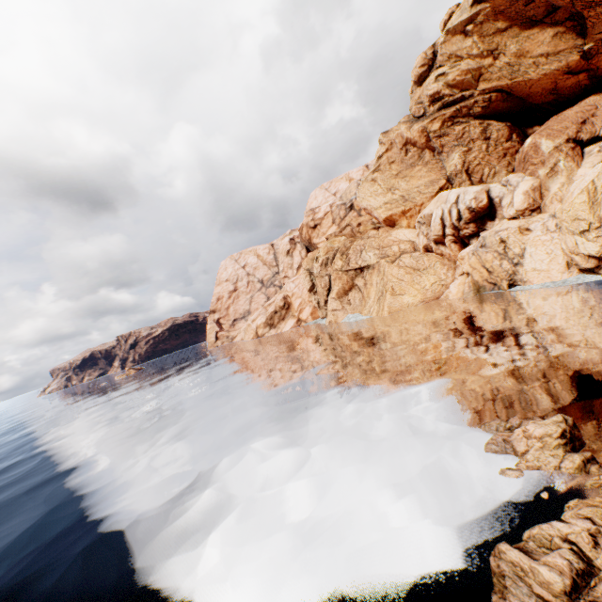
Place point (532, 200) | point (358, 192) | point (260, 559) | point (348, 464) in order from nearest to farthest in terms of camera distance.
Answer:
point (260, 559)
point (348, 464)
point (532, 200)
point (358, 192)

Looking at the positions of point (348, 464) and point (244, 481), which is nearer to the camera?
point (348, 464)

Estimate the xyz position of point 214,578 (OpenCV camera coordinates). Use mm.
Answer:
(-2310, 7434, 8078)

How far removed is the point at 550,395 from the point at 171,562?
46.2 ft

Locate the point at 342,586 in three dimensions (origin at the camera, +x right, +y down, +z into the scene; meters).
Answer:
(0.94, 6.40, 6.75)

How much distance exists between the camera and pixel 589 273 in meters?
25.3

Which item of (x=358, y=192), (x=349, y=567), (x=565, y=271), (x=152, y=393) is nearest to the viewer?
(x=349, y=567)

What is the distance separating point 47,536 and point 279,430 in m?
10.9

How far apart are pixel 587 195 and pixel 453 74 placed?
24.9m

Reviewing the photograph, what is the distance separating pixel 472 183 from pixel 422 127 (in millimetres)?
10705

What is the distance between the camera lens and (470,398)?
12828 mm

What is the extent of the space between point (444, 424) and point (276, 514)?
693 centimetres

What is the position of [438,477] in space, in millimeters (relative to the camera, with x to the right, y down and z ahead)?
(4135, 5292, 9031)

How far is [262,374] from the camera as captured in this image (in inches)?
1208

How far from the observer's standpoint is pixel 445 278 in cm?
4156

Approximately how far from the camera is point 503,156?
1543 inches

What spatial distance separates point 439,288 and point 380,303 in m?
8.21

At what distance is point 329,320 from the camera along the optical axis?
5175cm

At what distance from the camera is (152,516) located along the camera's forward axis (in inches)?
470

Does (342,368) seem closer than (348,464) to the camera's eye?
No

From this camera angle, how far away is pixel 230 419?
20547 mm

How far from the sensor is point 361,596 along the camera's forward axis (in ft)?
21.0

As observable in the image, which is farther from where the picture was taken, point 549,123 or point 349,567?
point 549,123
